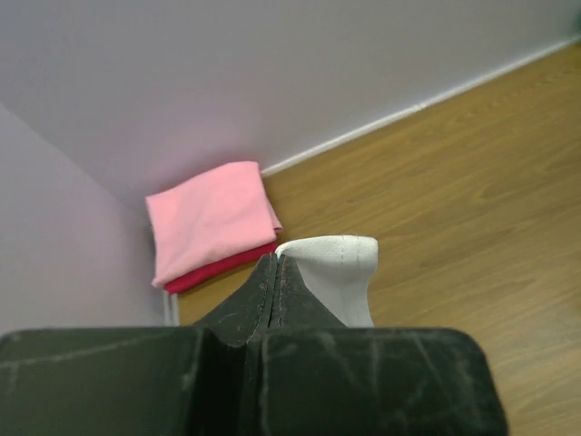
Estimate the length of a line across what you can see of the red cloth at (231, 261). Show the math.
True size ≈ 20.3 cm
Edges: (166, 290), (275, 243)
Apparent size = √((275 - 166)² + (290 - 243)²) = 119 px
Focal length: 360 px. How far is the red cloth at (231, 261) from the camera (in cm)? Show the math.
Distance from the camera = focal length × true size / apparent size = 360 × 20.3 / 119 = 61.4 cm
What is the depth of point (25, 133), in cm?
50.8
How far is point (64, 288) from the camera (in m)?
0.46
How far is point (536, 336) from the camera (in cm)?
45.1
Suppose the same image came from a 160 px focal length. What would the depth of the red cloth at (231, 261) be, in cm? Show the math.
Distance from the camera = focal length × true size / apparent size = 160 × 20.3 / 119 = 27.3 cm
